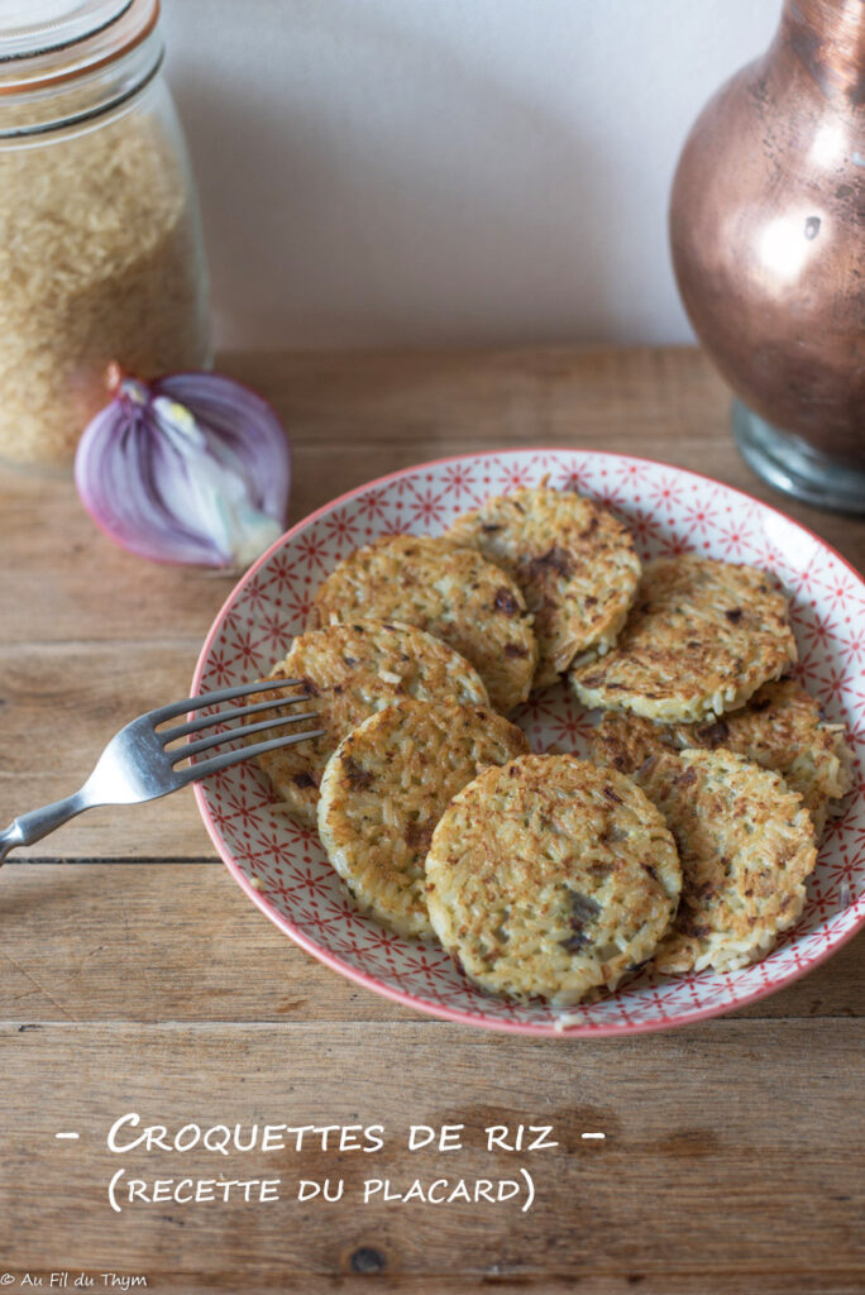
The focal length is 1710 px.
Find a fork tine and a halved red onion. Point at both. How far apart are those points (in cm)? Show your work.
Fork tine: at (218, 697), depth ~ 48.8 cm
Halved red onion: at (186, 471), depth ~ 57.3 cm
Gap in the image plane ~ 7.6 cm
Depth gap = 57.3 - 48.8 = 8.5 cm
Distance = sqrt(gap in the image plane**2 + depth gap**2) = sqrt(7.6**2 + 8.5**2) = 11.4 cm
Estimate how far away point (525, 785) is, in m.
0.463
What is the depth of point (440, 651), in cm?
49.6
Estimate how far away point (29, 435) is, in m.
0.581
